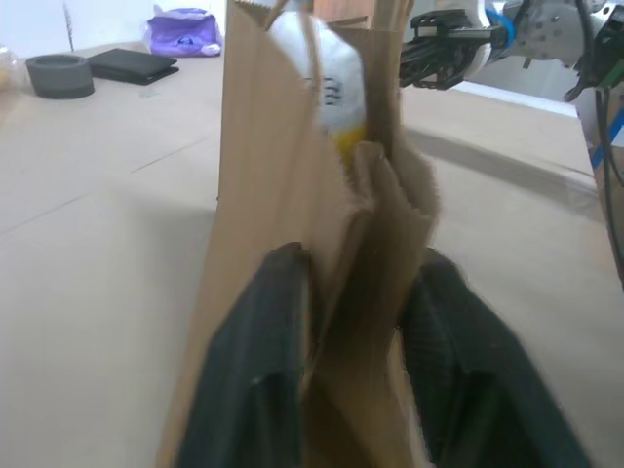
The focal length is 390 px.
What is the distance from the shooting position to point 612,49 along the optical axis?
0.324 meters

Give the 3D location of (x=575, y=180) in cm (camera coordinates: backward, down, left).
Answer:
(-41.4, -6.0, -28.8)

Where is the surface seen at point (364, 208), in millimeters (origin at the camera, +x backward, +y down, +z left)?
(-71, -5, -10)

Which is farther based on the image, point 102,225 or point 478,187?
point 478,187

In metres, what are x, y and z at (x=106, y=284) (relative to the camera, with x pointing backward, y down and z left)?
(-0.219, 0.028, 0.118)

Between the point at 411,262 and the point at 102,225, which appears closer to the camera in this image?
the point at 411,262

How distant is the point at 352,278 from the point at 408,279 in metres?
0.013

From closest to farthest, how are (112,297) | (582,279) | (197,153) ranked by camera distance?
(112,297)
(582,279)
(197,153)

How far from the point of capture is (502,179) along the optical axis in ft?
1.286

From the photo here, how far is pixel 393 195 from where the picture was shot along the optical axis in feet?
0.236

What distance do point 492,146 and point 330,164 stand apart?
455mm

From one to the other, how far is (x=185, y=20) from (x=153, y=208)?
49.8 centimetres

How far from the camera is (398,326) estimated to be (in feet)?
0.250

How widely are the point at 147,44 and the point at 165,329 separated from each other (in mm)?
594

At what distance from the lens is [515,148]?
47.2 centimetres

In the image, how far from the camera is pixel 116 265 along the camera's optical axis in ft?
0.762

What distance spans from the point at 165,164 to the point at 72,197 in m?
0.081

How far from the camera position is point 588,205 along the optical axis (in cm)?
37.0

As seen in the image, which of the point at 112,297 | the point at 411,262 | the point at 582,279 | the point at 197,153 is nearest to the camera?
the point at 411,262

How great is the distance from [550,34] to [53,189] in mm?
442

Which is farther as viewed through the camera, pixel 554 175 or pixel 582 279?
pixel 554 175

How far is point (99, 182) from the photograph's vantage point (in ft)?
1.004

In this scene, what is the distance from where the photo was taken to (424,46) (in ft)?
1.056
